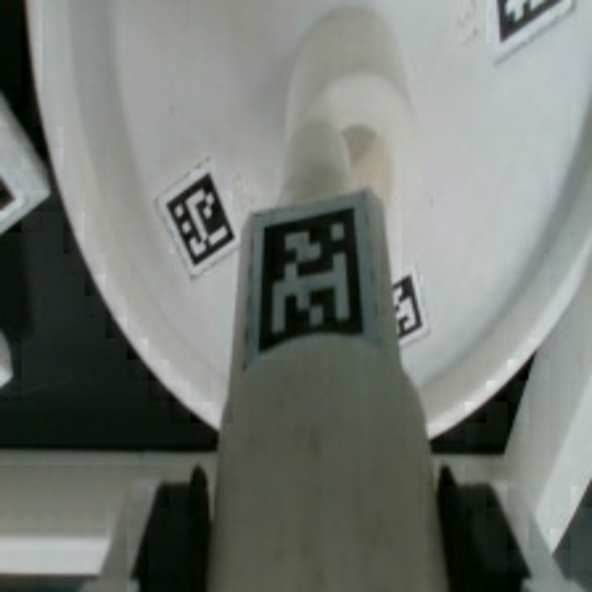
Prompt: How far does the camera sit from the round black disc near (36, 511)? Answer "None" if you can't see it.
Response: None

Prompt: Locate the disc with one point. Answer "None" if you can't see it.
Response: (159, 133)

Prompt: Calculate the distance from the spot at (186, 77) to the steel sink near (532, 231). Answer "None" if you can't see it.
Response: None

